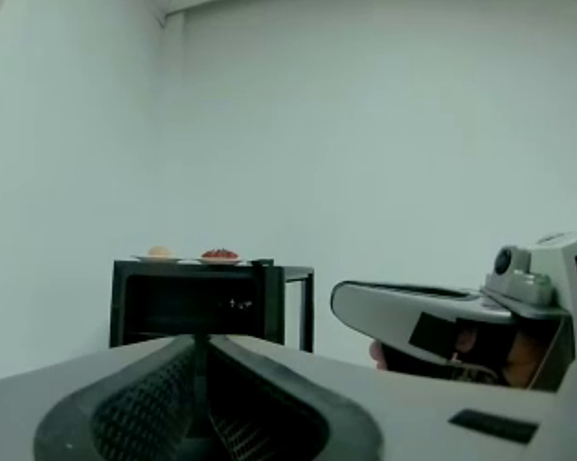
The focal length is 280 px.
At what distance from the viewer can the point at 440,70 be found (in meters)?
1.310

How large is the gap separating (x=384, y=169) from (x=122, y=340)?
1249mm

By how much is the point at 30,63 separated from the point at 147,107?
2.449ft

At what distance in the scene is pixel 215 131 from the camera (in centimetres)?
139.1

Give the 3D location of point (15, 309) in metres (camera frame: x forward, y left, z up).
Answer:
(0.564, 0.787, -0.273)

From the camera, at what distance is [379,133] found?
1326mm

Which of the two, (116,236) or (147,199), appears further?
(147,199)

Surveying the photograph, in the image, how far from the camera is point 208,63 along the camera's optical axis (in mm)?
1417

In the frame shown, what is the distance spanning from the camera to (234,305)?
2.313 ft

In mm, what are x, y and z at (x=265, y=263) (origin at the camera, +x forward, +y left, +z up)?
(667, 52, -79)

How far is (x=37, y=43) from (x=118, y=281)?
2.917 feet

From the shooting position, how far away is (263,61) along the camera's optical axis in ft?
4.564

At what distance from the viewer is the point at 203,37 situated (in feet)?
4.697

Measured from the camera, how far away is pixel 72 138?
0.779 m

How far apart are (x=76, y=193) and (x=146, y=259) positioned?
1.731 ft

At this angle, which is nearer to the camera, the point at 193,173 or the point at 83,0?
the point at 83,0

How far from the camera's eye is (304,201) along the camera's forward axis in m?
1.342

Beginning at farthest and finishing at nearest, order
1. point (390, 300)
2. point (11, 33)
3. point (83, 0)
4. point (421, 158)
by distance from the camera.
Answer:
point (421, 158) > point (83, 0) > point (11, 33) > point (390, 300)

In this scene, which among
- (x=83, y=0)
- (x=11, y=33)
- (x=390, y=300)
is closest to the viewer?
(x=390, y=300)

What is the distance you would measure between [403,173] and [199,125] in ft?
3.489

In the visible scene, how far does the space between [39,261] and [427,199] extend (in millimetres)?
1581

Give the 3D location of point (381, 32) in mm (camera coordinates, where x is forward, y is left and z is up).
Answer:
(1342, -568, 1043)
